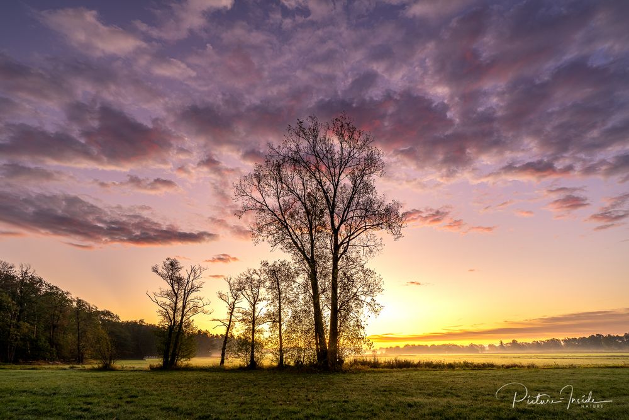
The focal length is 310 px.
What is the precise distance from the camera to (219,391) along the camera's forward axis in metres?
16.2

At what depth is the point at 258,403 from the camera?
504 inches

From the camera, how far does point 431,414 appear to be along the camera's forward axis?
10500 millimetres

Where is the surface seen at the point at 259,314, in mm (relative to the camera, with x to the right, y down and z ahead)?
(-7231, 13718, 40531)

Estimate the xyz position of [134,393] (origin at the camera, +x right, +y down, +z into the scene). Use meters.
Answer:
(-9.51, 9.66, 16.28)

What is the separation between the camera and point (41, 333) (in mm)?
73938

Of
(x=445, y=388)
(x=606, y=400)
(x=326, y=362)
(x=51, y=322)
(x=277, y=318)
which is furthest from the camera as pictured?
(x=51, y=322)

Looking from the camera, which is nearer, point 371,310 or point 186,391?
point 186,391

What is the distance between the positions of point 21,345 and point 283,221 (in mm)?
73872

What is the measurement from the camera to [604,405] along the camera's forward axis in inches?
442

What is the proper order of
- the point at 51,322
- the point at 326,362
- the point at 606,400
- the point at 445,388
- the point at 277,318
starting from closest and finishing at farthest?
the point at 606,400 → the point at 445,388 → the point at 326,362 → the point at 277,318 → the point at 51,322

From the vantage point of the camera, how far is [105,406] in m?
13.1

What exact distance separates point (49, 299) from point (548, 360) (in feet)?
374

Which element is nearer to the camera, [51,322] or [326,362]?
[326,362]

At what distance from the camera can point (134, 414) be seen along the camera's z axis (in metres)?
11.7

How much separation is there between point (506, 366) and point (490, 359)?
47.1m

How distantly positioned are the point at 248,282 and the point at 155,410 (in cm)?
2944

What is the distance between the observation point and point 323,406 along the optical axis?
11.8 metres

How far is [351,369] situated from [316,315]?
5.40 m

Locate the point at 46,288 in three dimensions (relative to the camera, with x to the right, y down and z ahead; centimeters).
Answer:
(-6702, 1969, 7725)

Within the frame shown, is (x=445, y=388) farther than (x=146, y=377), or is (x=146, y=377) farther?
(x=146, y=377)

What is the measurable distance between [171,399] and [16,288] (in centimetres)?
8140

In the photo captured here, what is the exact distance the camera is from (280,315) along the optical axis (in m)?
37.4
